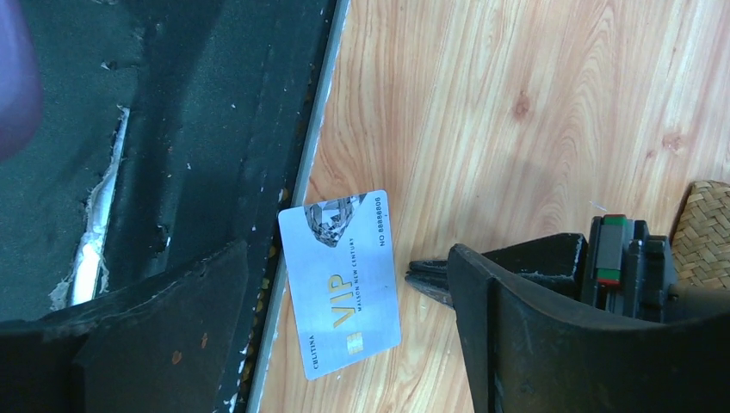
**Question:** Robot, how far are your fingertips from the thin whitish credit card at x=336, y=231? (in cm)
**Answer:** 2.5 centimeters

